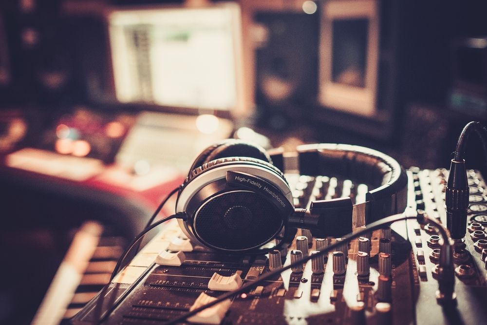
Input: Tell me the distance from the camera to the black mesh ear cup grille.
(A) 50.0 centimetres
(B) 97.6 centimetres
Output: (A)
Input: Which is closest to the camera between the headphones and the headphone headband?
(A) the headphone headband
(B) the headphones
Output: (B)
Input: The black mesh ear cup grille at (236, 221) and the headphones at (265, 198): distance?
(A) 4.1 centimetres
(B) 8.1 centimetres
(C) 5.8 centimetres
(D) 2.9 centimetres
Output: (D)
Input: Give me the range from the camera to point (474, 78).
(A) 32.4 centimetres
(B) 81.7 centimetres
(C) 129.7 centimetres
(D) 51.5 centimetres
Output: (B)
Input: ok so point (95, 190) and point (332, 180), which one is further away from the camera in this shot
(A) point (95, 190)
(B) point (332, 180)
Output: (A)
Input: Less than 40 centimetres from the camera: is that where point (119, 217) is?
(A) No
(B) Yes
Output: (A)
